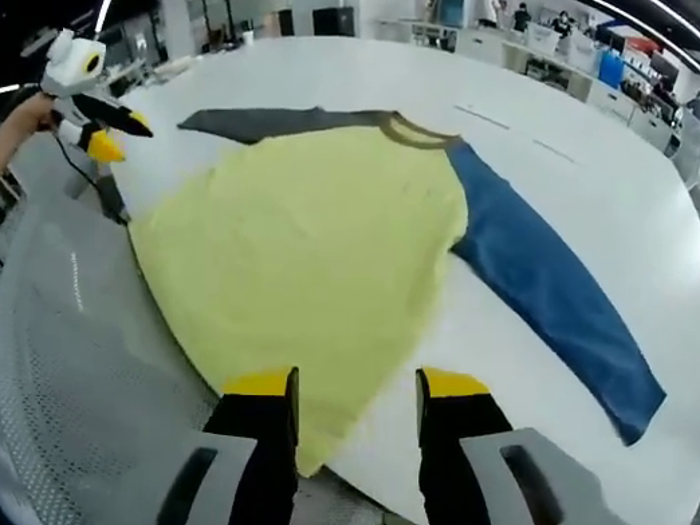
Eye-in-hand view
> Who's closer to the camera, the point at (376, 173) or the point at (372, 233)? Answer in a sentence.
I'd say the point at (372, 233).
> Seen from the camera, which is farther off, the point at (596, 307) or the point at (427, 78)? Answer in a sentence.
The point at (427, 78) is further.
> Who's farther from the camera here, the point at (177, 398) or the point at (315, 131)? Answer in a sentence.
The point at (315, 131) lies farther out.
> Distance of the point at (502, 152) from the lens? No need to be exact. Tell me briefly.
Somewhere near 15 inches.
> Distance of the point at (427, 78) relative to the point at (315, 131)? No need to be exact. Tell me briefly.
Around 16 inches, point to point.
